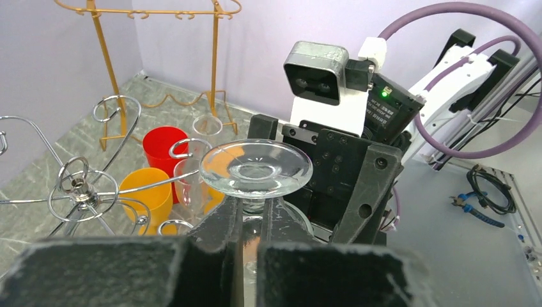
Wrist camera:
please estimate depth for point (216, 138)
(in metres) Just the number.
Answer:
0.550
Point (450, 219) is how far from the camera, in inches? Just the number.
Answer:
29.0
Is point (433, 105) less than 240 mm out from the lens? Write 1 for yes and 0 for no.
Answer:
0
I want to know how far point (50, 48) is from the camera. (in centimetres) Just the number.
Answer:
58.8
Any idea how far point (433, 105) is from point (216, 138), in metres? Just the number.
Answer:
0.374
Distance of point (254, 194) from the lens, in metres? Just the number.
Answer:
0.113
